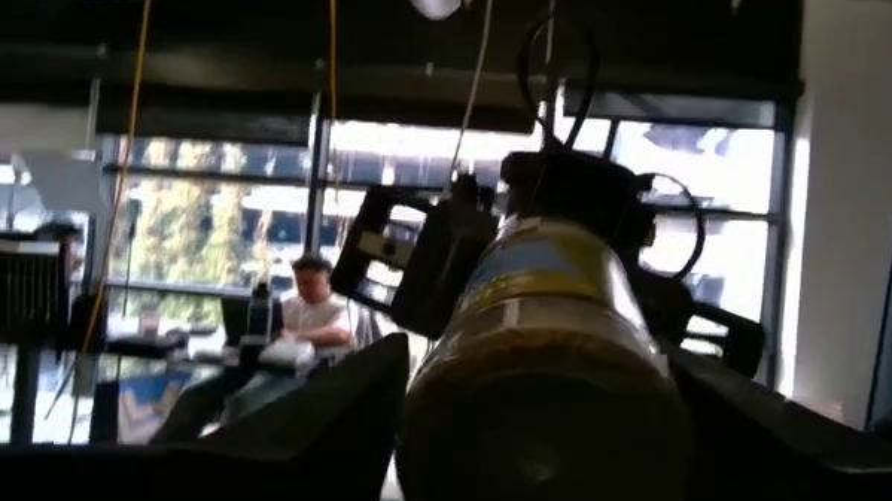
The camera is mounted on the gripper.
What's the range from the camera to the orange-tan-lidded jar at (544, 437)? Roughly is fine.
The orange-tan-lidded jar sits about 3 inches away.
